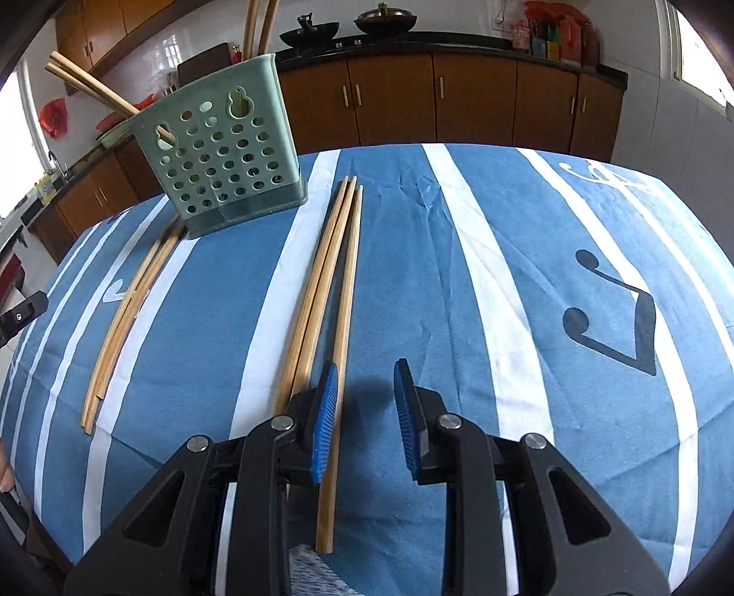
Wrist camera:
The camera is separated from the surface at x=292, y=308 by 17.1 centimetres.
The direct distance between the surface at x=572, y=429 and the surface at x=402, y=529 works out to 9.3 centimetres.
Between the surface at x=270, y=469 and the surface at x=402, y=529, the one more in the foreground is the surface at x=270, y=469.
Seen from the camera, of the surface at x=269, y=91 and the surface at x=551, y=121 the further one is the surface at x=551, y=121.
